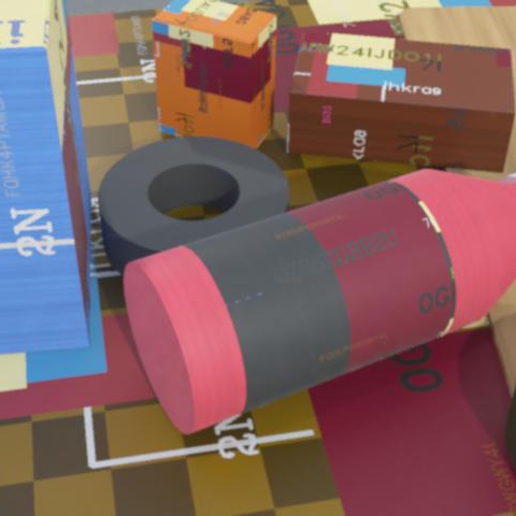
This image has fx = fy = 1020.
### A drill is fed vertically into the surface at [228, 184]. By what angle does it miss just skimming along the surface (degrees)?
0 deg

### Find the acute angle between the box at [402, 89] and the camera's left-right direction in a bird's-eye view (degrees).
8 deg

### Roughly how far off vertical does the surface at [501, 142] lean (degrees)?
0 deg

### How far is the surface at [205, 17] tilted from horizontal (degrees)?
0 deg

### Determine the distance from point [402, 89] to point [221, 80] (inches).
2.7 inches

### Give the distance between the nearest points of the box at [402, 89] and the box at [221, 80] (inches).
0.3 inches

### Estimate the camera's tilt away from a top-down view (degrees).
48 deg

